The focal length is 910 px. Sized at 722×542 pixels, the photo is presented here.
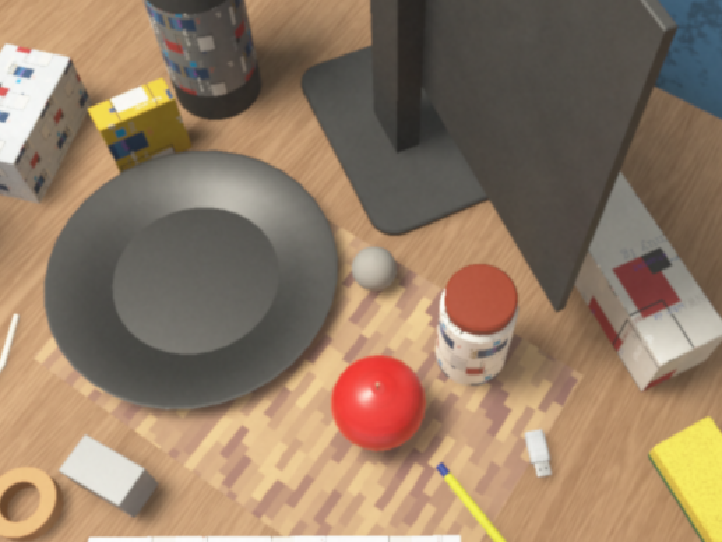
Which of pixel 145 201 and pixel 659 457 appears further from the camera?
pixel 145 201

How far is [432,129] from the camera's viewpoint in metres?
0.918

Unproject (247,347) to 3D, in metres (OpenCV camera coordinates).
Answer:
(-0.099, 0.067, 0.822)

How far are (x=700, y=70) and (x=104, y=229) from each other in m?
0.618

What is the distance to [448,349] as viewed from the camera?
751mm

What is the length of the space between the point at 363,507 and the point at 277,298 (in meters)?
0.205

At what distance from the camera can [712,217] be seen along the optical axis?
0.874 metres

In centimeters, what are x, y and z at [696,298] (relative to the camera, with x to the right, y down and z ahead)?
(28.7, 2.4, 76.0)

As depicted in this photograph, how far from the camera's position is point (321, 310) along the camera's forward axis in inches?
32.43

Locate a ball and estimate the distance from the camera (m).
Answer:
(374,268), 0.818 m

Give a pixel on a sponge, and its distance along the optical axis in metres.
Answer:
(710,484), 0.734 metres

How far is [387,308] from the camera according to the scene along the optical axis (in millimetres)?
843

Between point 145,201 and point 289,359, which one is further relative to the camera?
point 145,201

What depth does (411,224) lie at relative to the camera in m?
0.870

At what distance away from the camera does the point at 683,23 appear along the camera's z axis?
2.904 ft

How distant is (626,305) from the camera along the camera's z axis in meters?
0.760

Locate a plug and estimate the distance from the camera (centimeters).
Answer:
(538, 453), 76.8 centimeters

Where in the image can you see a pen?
[483, 520]

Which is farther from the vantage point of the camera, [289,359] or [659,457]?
[289,359]

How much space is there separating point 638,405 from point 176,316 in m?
0.420

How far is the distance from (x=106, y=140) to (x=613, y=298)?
0.478 m
